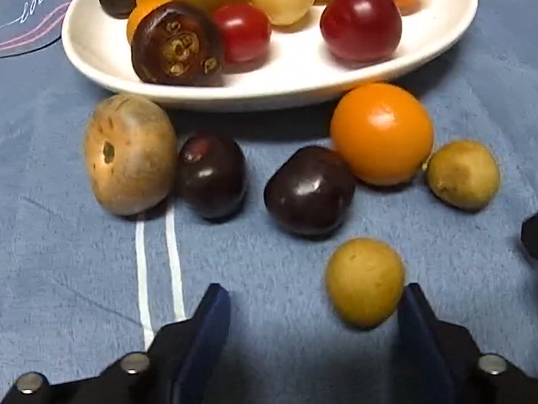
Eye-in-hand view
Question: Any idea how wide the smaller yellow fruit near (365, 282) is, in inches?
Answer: 1.0 in

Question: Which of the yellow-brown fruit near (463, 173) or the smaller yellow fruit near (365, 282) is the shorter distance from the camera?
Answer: the smaller yellow fruit

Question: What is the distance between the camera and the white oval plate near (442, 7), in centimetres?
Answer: 20.1 cm

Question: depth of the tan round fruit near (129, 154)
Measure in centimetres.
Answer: 12.2 cm

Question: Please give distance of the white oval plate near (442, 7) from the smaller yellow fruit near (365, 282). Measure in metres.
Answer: 0.180 m

